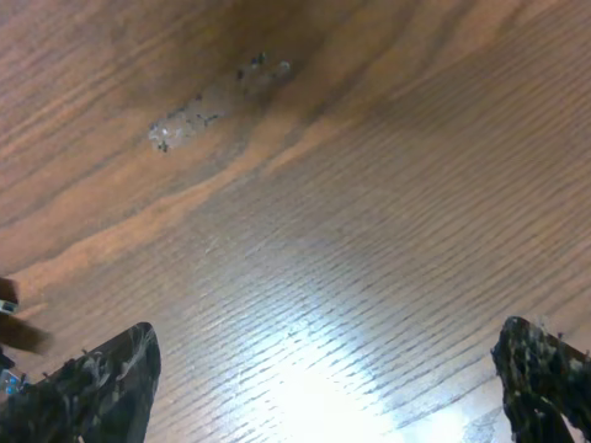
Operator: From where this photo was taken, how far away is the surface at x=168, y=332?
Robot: Depth: 22 centimeters.
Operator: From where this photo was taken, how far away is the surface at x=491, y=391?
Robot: Depth: 22 centimeters.
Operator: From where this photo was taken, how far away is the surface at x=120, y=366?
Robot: Depth: 8 centimeters.
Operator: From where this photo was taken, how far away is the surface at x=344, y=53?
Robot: Depth: 21 centimeters.
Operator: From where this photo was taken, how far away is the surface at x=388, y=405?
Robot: Depth: 22 centimeters.
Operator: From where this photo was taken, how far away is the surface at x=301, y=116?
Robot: Depth: 21 centimeters.
